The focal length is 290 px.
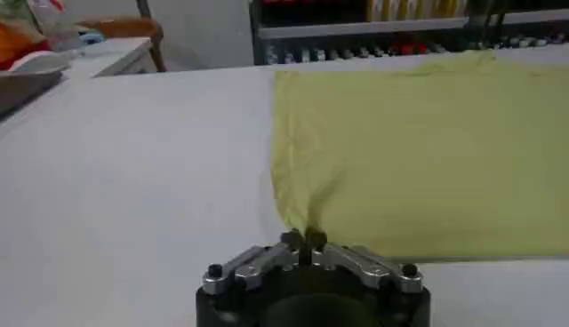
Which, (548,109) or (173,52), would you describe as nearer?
(548,109)

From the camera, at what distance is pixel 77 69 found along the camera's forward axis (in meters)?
0.658

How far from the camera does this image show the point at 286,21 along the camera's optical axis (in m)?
1.235

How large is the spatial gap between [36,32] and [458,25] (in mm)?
1492

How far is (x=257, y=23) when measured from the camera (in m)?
1.123

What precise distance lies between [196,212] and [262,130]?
0.157 m

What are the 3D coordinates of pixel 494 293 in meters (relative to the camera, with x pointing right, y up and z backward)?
(0.135, -0.082, -0.188)

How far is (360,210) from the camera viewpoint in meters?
0.251

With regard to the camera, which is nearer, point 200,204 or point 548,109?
point 200,204

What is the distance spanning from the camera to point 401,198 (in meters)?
0.262

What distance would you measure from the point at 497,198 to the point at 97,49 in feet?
3.188

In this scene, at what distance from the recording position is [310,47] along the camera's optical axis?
1.441 m

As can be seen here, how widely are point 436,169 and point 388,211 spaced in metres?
0.086

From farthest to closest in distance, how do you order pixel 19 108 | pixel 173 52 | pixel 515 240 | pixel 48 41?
pixel 173 52 > pixel 48 41 > pixel 19 108 > pixel 515 240

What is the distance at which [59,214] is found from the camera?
0.884 ft

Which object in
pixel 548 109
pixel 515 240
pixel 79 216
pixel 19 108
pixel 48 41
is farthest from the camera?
pixel 48 41

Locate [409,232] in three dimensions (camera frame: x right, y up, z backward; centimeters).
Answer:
(9.7, -5.1, -22.9)

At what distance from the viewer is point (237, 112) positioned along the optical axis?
429mm

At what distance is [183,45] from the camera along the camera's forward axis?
5.855ft

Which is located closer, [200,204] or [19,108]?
[200,204]

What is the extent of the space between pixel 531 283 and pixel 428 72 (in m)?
0.421

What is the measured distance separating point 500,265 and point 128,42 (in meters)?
1.008

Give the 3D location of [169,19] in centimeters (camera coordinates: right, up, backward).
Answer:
(-67.7, 86.3, -169.8)
